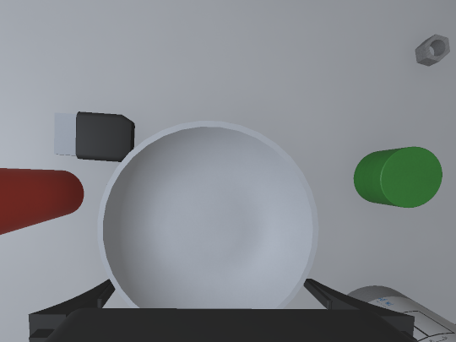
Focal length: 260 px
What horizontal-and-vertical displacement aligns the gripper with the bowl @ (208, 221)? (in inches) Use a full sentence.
0.1 inches to the left and 1.3 inches up should do it.
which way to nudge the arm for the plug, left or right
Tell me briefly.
I'd say left.
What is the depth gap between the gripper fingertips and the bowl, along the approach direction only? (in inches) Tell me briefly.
Still 0.4 inches.
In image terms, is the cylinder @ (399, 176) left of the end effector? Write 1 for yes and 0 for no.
0
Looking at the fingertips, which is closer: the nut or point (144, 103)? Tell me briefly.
Point (144, 103), it's closer.
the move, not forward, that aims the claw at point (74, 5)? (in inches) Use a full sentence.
3.1 inches to the left and 6.3 inches up should do it.
